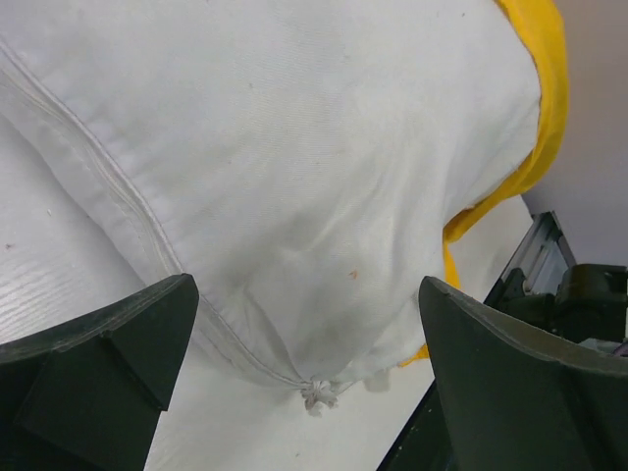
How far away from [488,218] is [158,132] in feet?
1.770

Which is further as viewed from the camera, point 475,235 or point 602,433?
point 475,235

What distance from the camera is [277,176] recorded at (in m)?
0.173

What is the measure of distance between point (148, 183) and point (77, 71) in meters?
0.055

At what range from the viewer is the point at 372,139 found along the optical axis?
0.598 feet

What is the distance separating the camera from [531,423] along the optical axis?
0.071 metres

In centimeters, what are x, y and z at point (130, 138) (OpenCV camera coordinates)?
(-8.4, -4.5, 17.0)

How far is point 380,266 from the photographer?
0.614 feet

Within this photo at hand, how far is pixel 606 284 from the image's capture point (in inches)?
17.07

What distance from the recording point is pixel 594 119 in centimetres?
61.7

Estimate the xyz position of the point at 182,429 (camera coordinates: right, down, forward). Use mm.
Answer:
(-90, 125, 251)

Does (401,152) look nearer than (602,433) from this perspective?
No

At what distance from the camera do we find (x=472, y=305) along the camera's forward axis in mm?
108

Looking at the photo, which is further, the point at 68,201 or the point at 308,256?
the point at 68,201

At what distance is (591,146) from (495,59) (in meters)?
0.535

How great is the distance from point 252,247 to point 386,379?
255mm

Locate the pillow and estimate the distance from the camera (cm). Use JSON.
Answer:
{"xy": [294, 167], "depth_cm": 17.4}

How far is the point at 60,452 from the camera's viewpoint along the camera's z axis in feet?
0.252
